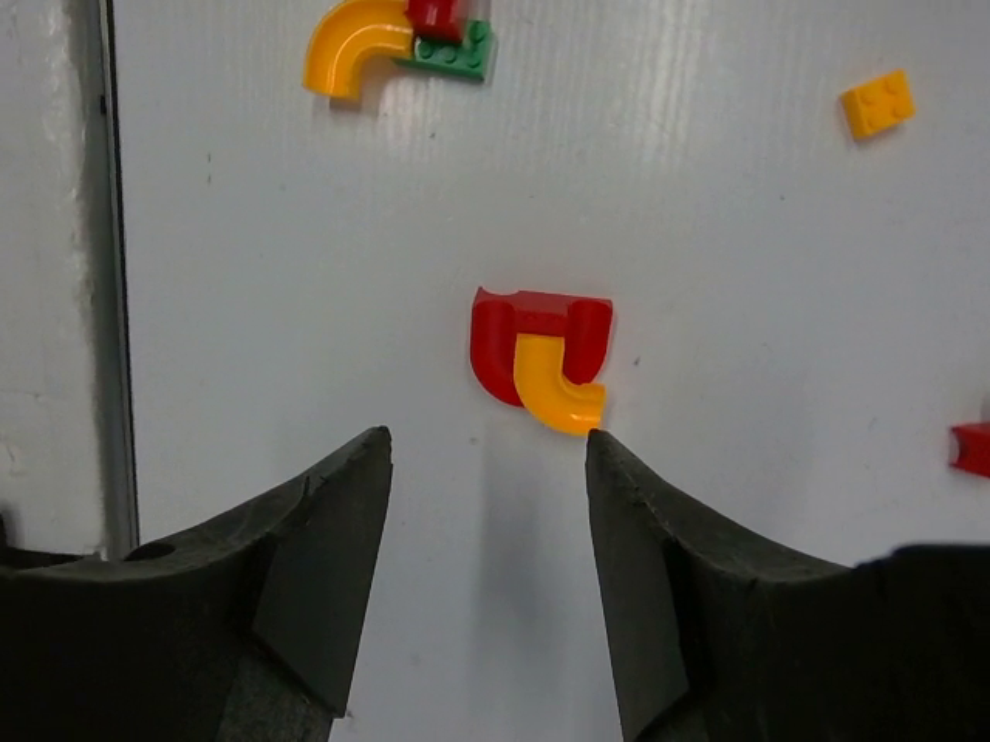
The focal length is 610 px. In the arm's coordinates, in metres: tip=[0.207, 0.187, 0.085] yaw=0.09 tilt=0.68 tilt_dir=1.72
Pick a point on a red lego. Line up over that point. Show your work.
Red lego: at (579, 320)
Going straight down, the gripper lands at: (502, 386)
Gap right in the image ≈ 0.026 m
Gap up in the image ≈ 0.023 m
Image right, in the arm's axes = (cos(yaw), sin(yaw)) = (cos(0.09), sin(0.09)) = (0.996, 0.090)
Image up, in the arm's axes = (-sin(yaw), cos(yaw)) = (-0.090, 0.996)
Move = gap right · image right + gap up · image up = 0.026 · (0.996, 0.090) + 0.023 · (-0.090, 0.996) = (0.024, 0.025) m
Target = tip + move = (0.207, 0.187) + (0.024, 0.025) = (0.231, 0.212) m
Distance to move = √(0.024² + 0.025²) = 0.035 m
Lined up before the move (within 0.02 m)? 0.035 ≥ 0.02, so no
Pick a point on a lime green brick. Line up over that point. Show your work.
Lime green brick: at (466, 61)
Going straight down, the gripper lands at: (502, 386)
Gap right in the image ≈ -0.012 m
Gap up in the image ≈ 0.108 m
Image right, in the arm's axes = (cos(yaw), sin(yaw)) = (cos(0.09), sin(0.09)) = (0.996, 0.090)
Image up, in the arm's axes = (-sin(yaw), cos(yaw)) = (-0.090, 0.996)
Move = gap right · image right + gap up · image up = -0.012 · (0.996, 0.090) + 0.108 · (-0.090, 0.996) = (-0.022, 0.106) m
Target = tip + move = (0.207, 0.187) + (-0.022, 0.106) = (0.185, 0.293) m
Distance to move = √((-0.022)² + 0.106²) = 0.108 m
Lined up before the move (within 0.02 m)? 0.108 ≥ 0.02, so no
